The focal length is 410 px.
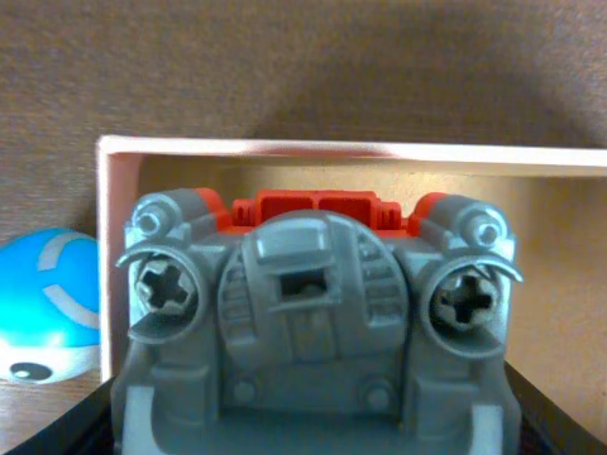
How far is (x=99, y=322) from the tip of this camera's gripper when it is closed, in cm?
9.2

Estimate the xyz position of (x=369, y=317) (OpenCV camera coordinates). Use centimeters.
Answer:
(1.1, 1.5, 6.8)

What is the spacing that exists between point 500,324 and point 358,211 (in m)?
0.038

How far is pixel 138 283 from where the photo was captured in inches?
2.75

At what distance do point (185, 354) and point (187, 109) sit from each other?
0.140 m

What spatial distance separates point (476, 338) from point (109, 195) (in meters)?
0.081

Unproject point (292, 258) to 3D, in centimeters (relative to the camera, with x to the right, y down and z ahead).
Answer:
(-0.2, 0.5, 6.7)

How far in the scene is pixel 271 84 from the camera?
0.181 metres

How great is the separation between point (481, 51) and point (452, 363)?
0.156 m

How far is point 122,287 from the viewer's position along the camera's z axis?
0.098 m

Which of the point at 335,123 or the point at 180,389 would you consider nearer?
the point at 180,389

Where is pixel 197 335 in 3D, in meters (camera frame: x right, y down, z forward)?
(-0.018, 0.018, 0.069)

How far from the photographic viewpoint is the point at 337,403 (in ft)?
0.231

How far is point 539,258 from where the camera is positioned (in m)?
0.185

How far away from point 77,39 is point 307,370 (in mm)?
187

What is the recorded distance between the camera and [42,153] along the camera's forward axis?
0.615ft

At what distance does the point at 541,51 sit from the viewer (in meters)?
0.176

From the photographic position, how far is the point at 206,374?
0.068m

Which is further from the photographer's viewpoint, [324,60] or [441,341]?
[324,60]

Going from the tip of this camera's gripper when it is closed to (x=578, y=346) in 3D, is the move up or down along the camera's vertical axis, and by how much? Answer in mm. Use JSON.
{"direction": "down", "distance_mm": 20}

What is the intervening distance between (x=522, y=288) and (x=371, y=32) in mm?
133

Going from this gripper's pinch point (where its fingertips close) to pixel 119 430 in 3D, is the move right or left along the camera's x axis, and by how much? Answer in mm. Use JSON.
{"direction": "left", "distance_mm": 30}

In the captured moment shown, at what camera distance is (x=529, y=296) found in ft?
0.612

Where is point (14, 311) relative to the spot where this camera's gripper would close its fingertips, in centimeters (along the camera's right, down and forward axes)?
(-9.7, -0.6, 4.2)

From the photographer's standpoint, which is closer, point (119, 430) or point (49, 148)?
point (119, 430)
